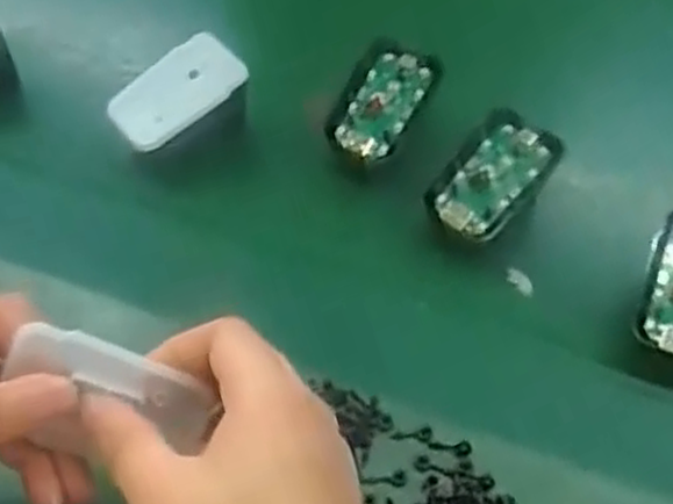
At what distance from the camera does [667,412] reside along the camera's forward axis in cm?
41.1

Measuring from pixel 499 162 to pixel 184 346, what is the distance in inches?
8.01

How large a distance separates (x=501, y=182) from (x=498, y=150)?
17 millimetres

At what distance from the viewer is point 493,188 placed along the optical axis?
1.445ft

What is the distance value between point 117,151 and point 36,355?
182 millimetres

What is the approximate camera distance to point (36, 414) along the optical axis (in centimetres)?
29.1

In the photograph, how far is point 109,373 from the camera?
1.001 feet

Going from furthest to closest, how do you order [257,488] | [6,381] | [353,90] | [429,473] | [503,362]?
1. [353,90]
2. [503,362]
3. [429,473]
4. [6,381]
5. [257,488]

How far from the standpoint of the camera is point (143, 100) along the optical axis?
0.46m

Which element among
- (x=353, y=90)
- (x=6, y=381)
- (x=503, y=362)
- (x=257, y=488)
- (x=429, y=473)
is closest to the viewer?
(x=257, y=488)

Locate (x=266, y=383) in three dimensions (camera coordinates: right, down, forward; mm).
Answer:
(-21, 40, 280)

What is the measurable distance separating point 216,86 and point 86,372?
7.77 inches

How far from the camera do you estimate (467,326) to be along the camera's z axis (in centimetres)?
43.2

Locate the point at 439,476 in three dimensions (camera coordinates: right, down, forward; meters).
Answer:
(0.042, 0.091, 0.372)

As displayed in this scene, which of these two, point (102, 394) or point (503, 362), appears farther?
point (503, 362)

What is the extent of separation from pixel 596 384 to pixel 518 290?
5.6 cm

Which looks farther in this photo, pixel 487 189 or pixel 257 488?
pixel 487 189

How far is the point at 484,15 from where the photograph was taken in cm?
74.5

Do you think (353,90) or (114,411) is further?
(353,90)

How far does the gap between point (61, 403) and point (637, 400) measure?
0.25 m

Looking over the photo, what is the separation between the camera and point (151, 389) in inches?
12.15

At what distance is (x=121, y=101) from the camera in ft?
1.48

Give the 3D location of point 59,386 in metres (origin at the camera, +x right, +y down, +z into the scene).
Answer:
(-0.090, 0.044, 0.298)
